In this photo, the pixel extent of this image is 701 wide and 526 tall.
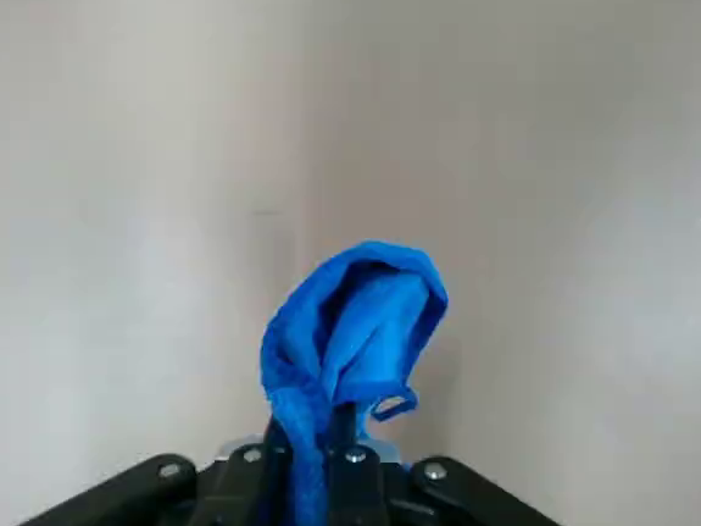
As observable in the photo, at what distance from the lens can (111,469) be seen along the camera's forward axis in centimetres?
30.9

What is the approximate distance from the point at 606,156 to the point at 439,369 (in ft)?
0.558

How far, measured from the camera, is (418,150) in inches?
11.44

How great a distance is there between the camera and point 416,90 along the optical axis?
0.286 meters

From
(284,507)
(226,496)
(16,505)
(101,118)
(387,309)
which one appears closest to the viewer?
(226,496)

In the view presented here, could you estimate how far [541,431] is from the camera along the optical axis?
12.51 inches

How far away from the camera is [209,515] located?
0.264 ft

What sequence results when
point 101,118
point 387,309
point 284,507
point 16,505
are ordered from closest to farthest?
point 284,507 < point 387,309 < point 101,118 < point 16,505

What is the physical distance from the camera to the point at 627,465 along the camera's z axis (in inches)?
12.75

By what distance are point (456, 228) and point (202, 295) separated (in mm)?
165

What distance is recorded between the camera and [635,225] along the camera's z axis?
0.992ft

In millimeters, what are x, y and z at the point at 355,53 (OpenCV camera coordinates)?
(3, -125, 282)

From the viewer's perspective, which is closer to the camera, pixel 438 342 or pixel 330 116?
pixel 330 116

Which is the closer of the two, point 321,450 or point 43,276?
point 321,450

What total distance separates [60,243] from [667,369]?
40.1 cm

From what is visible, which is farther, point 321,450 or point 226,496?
point 321,450

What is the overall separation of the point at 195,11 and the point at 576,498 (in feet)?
1.310

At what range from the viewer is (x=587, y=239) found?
302mm

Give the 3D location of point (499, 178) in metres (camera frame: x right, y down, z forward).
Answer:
(0.092, -0.052, 0.295)

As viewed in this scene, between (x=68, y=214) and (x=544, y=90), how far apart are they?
301 mm

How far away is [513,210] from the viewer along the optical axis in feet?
0.977

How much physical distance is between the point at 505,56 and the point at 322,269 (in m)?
0.208

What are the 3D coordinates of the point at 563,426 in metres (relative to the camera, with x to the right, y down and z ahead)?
(0.144, 0.110, 0.318)
